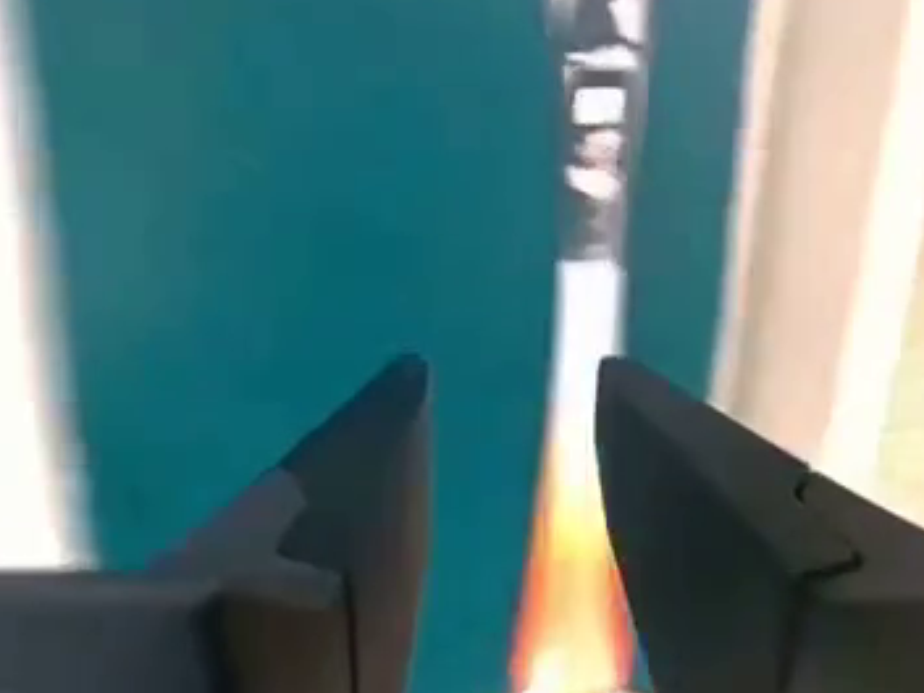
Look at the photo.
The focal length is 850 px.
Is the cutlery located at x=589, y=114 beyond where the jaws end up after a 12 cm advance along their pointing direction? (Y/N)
N
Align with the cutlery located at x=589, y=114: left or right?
right
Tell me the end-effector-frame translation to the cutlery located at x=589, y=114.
1.6 cm right; 2.5 cm up; 5.3 cm forward
